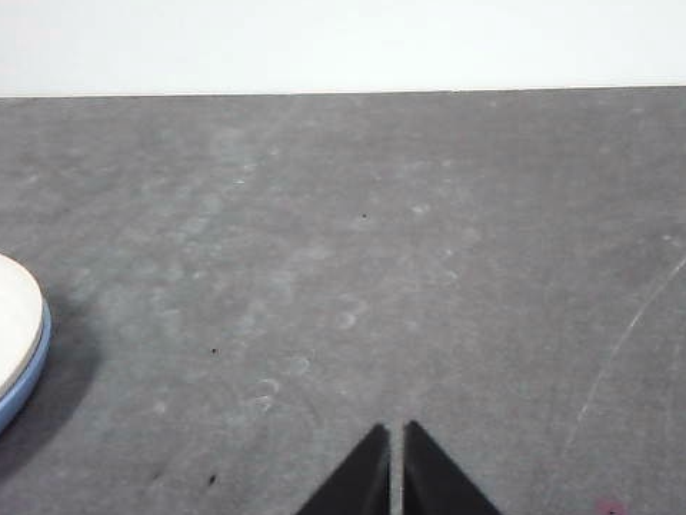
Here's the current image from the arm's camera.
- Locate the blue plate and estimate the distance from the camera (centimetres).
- (3, 408), 27.8 cm
